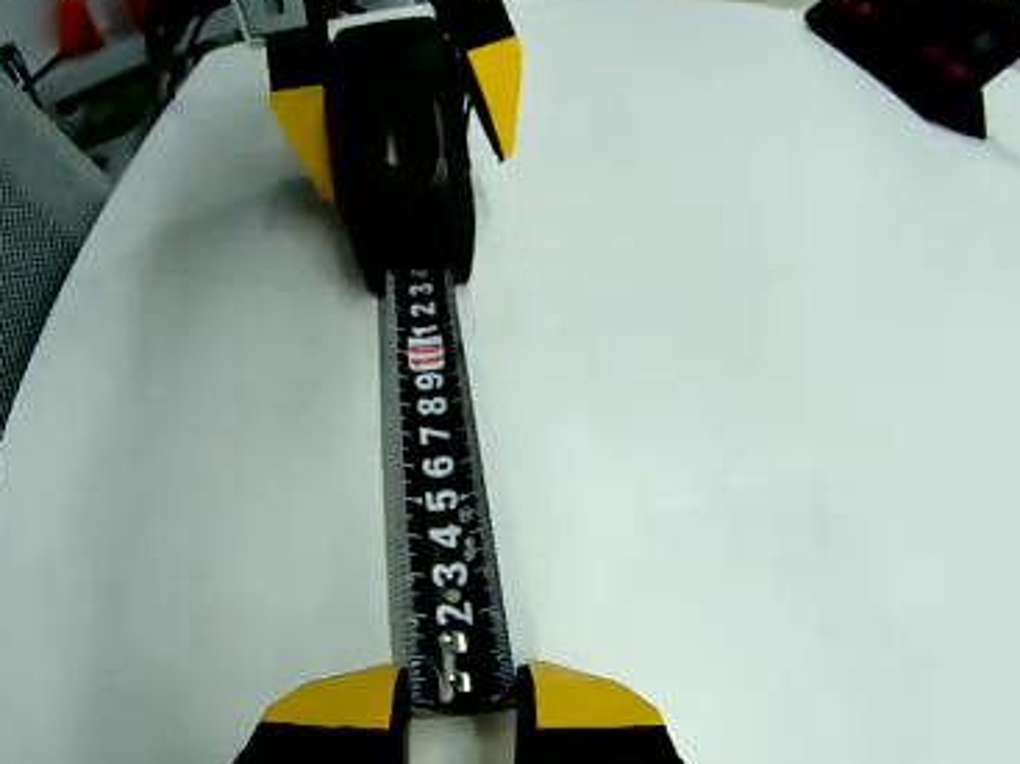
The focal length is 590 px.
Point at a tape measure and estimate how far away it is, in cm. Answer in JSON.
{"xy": [451, 640], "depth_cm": 12.1}
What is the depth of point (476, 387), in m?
0.185
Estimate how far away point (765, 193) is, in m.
0.243
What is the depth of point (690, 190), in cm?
24.7
